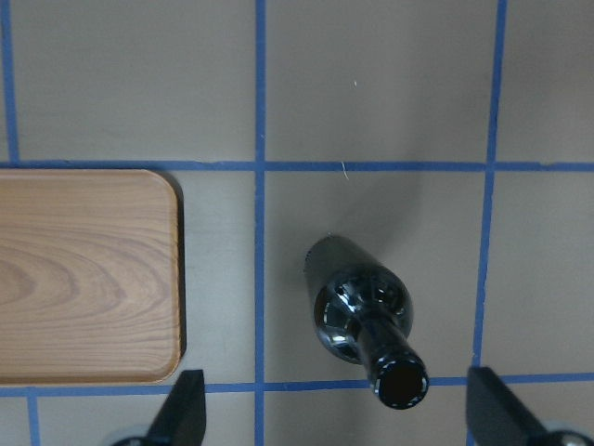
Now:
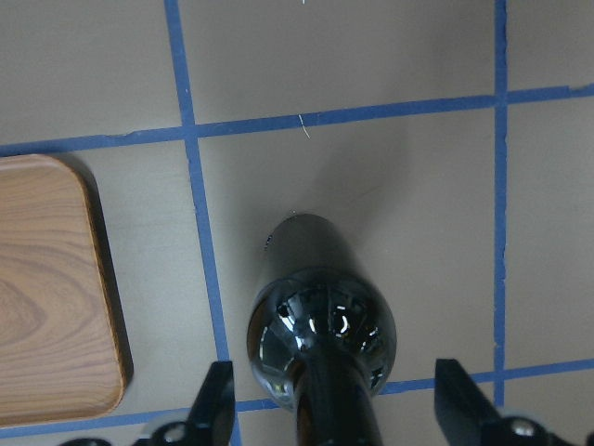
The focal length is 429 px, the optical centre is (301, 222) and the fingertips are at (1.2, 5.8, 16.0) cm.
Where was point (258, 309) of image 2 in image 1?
[322, 291]
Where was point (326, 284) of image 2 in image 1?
[368, 275]
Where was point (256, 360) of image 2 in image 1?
[321, 325]
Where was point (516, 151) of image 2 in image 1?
[499, 206]
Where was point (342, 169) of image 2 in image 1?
[369, 205]
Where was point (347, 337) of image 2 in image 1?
[385, 308]
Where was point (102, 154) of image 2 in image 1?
[191, 175]
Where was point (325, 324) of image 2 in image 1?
[370, 298]
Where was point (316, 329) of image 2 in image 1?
[364, 300]
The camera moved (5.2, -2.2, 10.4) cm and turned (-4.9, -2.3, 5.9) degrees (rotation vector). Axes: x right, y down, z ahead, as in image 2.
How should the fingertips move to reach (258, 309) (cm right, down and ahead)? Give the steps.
Match in image 1: (322, 291)
Lens distortion: small
Without the rotation = (322, 291) rotated by (4.9, 2.3, -5.9) degrees = (344, 251)
Parallax in x = 344 - 258 = 86 px
Pixels from centre = 344 - 301 = 43 px
Depth = (focal length * move right - pixels from centre * move ahead) / parallax = (429 * 5.2 - 43 * 10.4) / 86 = (2230.8 - 447.2) / 86 = 1783.6 / 86 = 20.7 cm
Right of the camera = (x - centre x) * depth / focal length = (258 - 301) * 20.7 / 429 = -2.1 cm
Down from the camera = (y - centre y) * depth / focal length = (309 - 222) * 20.7 / 429 = 4.2 cm
Offset = (right, down, depth) - fingertips = (-2.1, 4.2, 20.7) - (1.2, 5.8, 16.0) = (-3.3, -1.6, 4.7) cm
Would closing now pinch that exact spot? no
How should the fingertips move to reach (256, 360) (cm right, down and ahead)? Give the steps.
Match in image 1: (321, 325)
Lens distortion: small
Without the rotation = (321, 325) rotated by (4.9, 2.3, -5.9) degrees = (346, 284)
Parallax in x = 346 - 256 = 90 px
Pixels from centre = 346 - 301 = 45 px
Depth = (focal length * move right - pixels from centre * move ahead) / parallax = (429 * 5.2 - 45 * 10.4) / 90 = (2230.8 - 468) / 90 = 1762.8 / 90 = 19.6 cm
Right of the camera = (x - centre x) * depth / focal length = (256 - 301) * 19.6 / 429 = -2.1 cm
Down from the camera = (y - centre y) * depth / focal length = (360 - 222) * 19.6 / 429 = 6.3 cm
Offset = (right, down, depth) - fingertips = (-2.1, 6.3, 19.6) - (1.2, 5.8, 16.0) = (-3.3, 0.5, 3.6) cm
Would closing now pinch that exact spot? no
